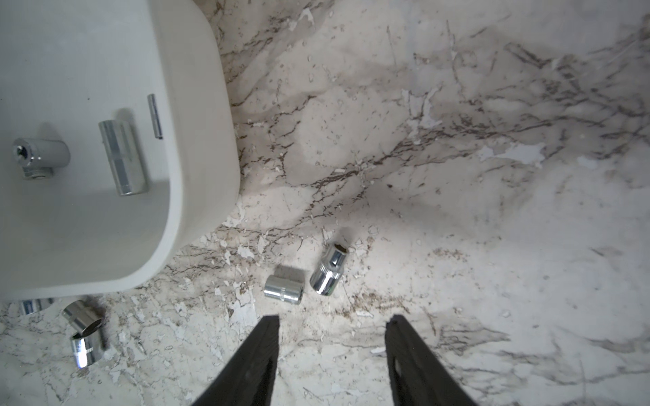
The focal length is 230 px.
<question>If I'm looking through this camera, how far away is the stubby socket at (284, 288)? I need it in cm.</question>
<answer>15.0cm.</answer>
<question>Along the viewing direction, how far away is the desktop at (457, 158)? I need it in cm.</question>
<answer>13.0cm.</answer>
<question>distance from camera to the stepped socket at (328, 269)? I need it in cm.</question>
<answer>13.8cm.</answer>
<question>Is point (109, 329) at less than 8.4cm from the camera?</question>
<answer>No.</answer>
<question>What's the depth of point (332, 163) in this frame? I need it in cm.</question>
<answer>14.3cm.</answer>
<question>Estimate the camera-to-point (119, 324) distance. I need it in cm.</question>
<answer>19.8cm.</answer>
